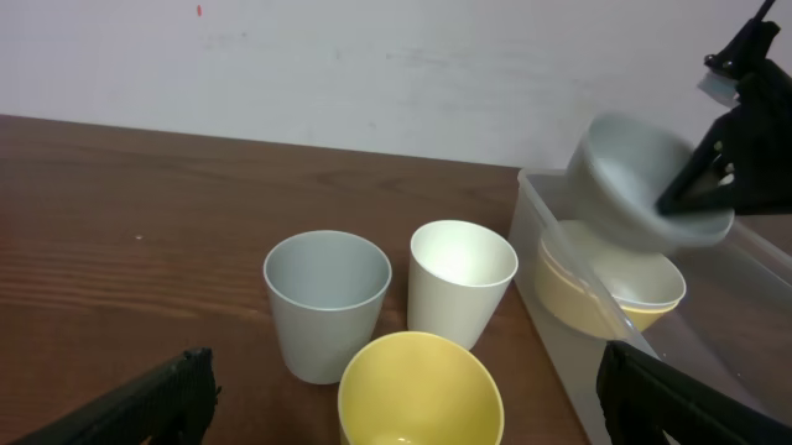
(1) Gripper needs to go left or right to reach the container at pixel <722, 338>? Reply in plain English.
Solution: Compared with the jaws, the container at pixel <722, 338> is off to the right.
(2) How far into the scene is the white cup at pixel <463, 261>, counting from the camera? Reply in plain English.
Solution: The range from the camera to the white cup at pixel <463, 261> is 32.2 centimetres.
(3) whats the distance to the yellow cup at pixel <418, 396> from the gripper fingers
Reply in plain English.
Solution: The straight-line distance between the gripper tips and the yellow cup at pixel <418, 396> is 14.6 centimetres.
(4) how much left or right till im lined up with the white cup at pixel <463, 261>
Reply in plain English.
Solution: To line the gripper up with the white cup at pixel <463, 261>, it needs to move 5.1 centimetres right.
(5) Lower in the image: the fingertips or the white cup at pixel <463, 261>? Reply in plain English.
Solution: The fingertips are lower in the image.
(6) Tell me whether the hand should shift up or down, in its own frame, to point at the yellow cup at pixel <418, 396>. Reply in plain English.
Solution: In the gripper frame, pointing straight at the yellow cup at pixel <418, 396> requires the gripper to move down.
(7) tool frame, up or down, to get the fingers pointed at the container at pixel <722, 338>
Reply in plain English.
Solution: For pointing at the container at pixel <722, 338>, the required vertical shift in the gripper's own frame is down.
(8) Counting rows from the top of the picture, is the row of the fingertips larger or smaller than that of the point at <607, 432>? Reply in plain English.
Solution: The row number is smaller for the fingertips.
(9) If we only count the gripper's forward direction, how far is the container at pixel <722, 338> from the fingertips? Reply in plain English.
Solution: The approach-axis offset between the TCP and the container at pixel <722, 338> is 19.6 centimetres.
